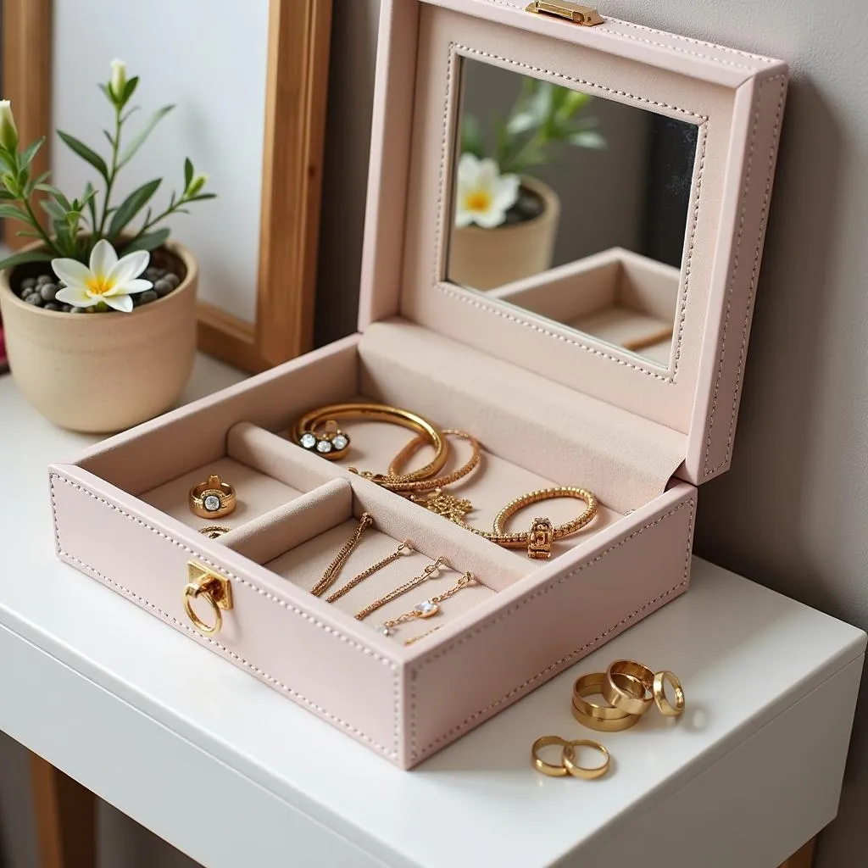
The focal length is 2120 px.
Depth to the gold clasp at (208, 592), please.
From the lens, the gold clasp at (208, 592) is about 710 millimetres away.

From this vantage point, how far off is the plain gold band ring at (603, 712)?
Looking through the camera, the plain gold band ring at (603, 712) is about 699 millimetres away.

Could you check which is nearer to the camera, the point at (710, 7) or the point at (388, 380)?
For the point at (710, 7) versus the point at (388, 380), closer to the camera is the point at (710, 7).

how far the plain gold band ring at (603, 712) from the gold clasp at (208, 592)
The real-world distance between the plain gold band ring at (603, 712) and the gold clasp at (208, 592) is approximately 138 millimetres.

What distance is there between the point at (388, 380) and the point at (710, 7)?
The actual distance between the point at (388, 380) and the point at (710, 7) is close to 201 millimetres.

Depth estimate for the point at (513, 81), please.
The estimated depth of the point at (513, 81) from the camera is 761 millimetres.

